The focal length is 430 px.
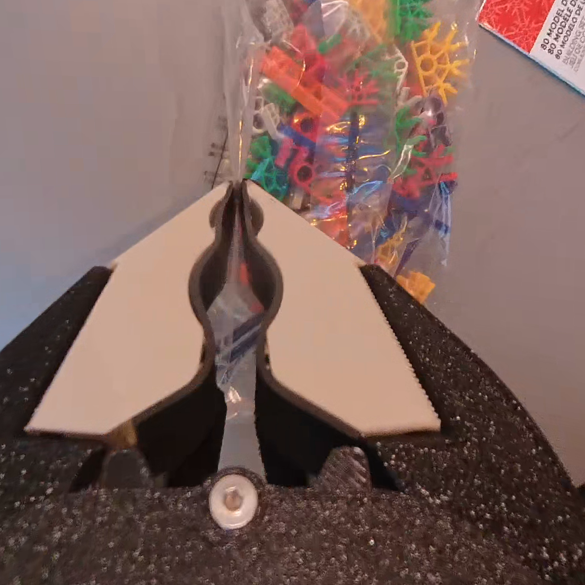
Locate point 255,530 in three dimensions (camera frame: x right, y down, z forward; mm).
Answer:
(-5, 27, 55)

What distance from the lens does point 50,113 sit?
0.149 metres

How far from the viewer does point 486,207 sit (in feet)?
0.709

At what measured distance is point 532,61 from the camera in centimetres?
20.8

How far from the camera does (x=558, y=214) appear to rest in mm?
229

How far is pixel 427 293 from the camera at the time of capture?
0.210 metres

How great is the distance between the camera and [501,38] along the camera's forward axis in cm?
20.0

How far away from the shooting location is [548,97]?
8.44 inches

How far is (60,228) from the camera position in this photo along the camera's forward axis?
16.0 cm

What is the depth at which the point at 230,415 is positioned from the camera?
19.8 cm

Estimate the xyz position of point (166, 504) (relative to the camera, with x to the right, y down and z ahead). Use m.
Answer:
(-0.016, 0.025, 0.055)

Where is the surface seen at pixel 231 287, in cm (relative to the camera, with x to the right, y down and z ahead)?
(-2.6, -0.4, 17.2)
